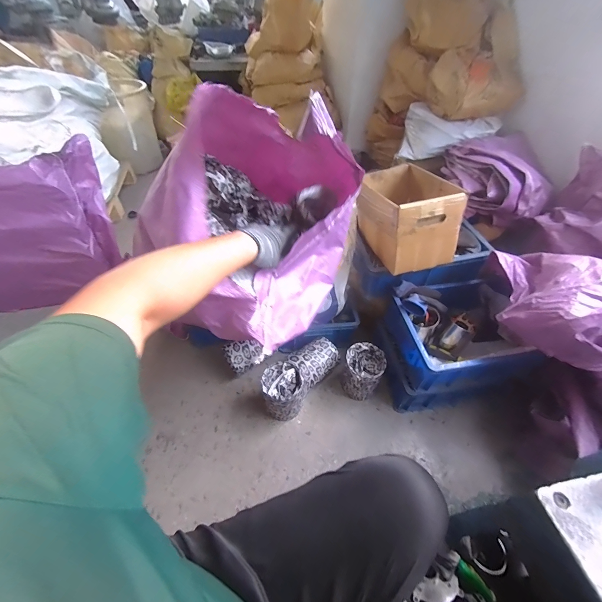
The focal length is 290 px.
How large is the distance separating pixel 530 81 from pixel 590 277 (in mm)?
905

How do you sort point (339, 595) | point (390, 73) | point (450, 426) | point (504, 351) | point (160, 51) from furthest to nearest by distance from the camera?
point (160, 51) > point (390, 73) > point (450, 426) > point (504, 351) > point (339, 595)

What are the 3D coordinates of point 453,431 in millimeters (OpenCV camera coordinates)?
(479, 411, 923)

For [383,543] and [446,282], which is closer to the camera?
[383,543]

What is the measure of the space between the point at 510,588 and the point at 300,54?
230.6cm

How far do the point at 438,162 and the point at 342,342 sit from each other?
85.3 centimetres

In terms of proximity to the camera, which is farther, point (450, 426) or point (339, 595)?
point (450, 426)

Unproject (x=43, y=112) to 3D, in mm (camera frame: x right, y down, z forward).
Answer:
(-1002, -733, 1141)

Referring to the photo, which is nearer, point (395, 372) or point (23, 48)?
point (395, 372)

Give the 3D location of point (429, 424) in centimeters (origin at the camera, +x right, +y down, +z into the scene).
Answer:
(40.7, 39.1, 92.8)

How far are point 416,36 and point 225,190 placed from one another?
1.179 meters

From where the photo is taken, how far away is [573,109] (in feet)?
3.297

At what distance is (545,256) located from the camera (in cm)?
77.5

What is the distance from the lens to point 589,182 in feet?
2.872

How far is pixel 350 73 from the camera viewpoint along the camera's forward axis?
158.5cm

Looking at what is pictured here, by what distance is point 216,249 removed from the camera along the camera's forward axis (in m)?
0.477

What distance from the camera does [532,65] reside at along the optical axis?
3.519 feet

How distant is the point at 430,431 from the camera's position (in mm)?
919

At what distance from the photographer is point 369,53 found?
1.461 metres

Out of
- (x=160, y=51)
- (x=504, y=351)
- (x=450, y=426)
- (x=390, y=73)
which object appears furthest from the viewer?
(x=160, y=51)

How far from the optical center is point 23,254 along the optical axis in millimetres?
1055

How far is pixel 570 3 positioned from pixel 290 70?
1246mm

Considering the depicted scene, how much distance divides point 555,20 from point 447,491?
1542mm
